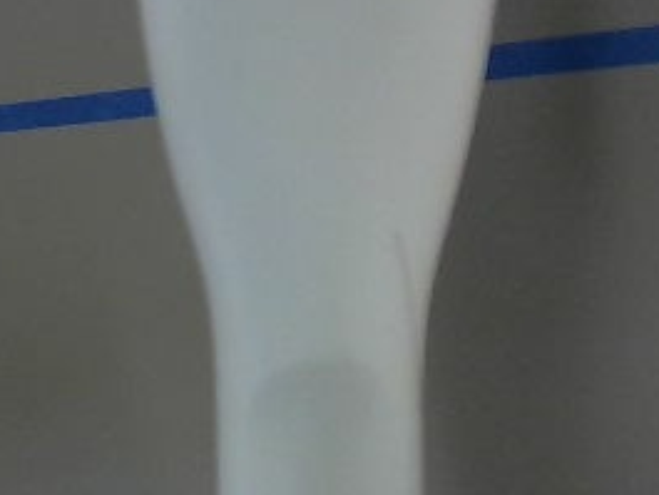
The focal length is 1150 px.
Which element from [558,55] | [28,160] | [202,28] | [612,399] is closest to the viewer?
[202,28]

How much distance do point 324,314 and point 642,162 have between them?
0.22 metres

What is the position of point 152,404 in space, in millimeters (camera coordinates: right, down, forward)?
(-63, 56, 407)

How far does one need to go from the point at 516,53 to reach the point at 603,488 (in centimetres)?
13.2

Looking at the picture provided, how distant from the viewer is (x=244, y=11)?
0.12 meters

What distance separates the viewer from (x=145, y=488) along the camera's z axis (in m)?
0.42

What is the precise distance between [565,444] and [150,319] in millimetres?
144

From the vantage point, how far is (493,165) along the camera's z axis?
1.112 ft

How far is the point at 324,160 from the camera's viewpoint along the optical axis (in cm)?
11.8

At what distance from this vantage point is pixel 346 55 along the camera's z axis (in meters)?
0.12

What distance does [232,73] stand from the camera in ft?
0.39

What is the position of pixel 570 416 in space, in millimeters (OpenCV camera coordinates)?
(71, 50, 351)

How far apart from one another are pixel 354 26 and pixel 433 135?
1.6 cm

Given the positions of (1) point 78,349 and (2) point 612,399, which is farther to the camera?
(1) point 78,349

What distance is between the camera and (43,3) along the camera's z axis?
382 mm

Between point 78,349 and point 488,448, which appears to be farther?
point 78,349

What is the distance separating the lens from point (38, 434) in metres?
0.43

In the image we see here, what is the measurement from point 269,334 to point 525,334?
23.6 cm

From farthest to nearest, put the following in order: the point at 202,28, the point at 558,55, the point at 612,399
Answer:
1. the point at 612,399
2. the point at 558,55
3. the point at 202,28

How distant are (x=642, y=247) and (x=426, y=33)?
0.22 metres

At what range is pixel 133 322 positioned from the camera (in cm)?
40.2

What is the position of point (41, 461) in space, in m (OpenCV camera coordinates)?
(-0.110, 0.082, 0.435)
